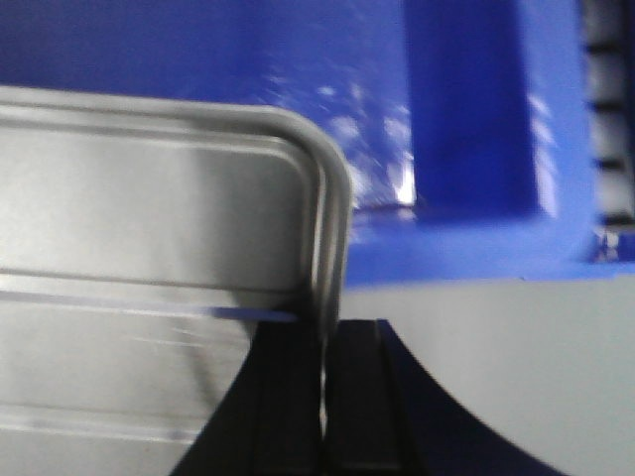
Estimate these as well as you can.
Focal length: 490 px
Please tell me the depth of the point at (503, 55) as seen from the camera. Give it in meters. Approximately 0.178 m
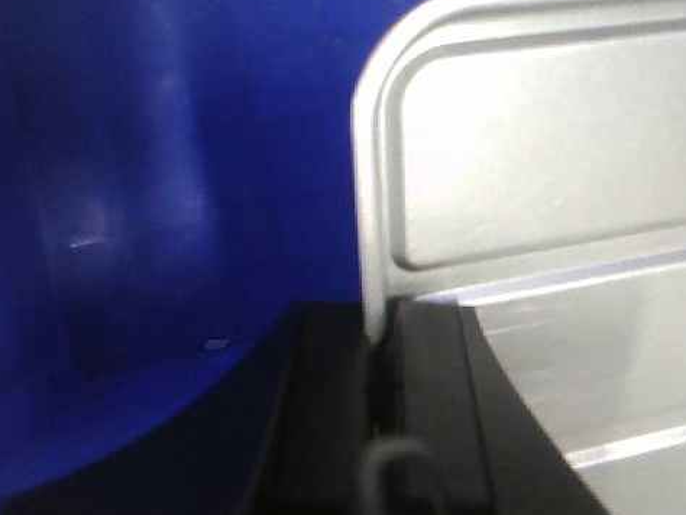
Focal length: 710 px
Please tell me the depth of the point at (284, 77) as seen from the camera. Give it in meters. Approximately 0.286 m
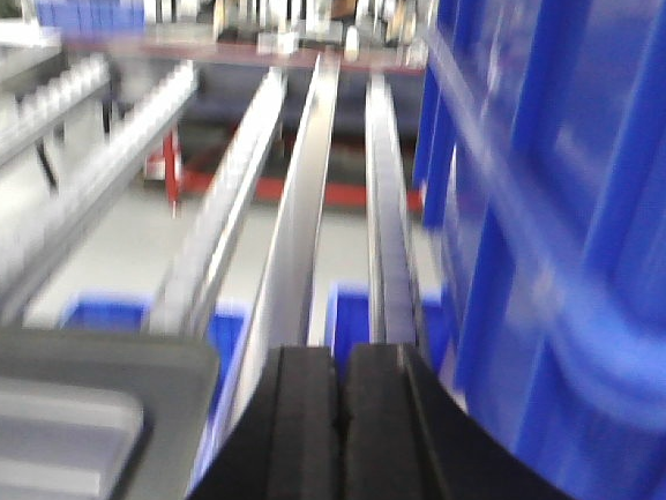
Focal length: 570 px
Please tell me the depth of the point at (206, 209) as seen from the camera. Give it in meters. Approximately 0.579 m
